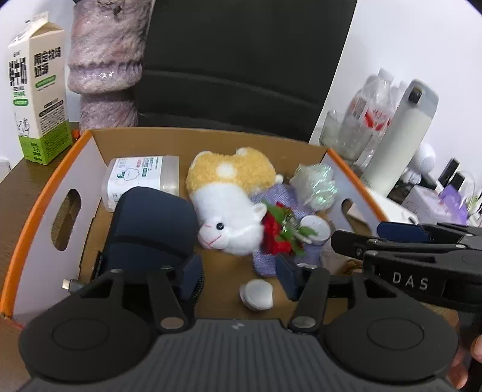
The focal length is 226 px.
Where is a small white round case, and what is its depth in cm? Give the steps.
Location: (257, 294)
Endpoints: (239, 295), (273, 294)
Span in the image = √((273 − 239)² + (295 − 294)²) = 34 px
Real span ≈ 2.9 cm
Depth = focal length × real span / span in the image = 226 × 2.9 / 34 = 19.3 cm
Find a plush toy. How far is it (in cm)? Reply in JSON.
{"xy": [232, 199], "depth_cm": 20.7}
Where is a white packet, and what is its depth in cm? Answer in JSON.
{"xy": [139, 178], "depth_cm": 20.7}
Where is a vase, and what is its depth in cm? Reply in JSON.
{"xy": [106, 60], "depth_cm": 21.5}
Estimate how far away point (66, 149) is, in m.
0.283
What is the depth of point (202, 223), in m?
0.197
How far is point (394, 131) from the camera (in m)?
0.283
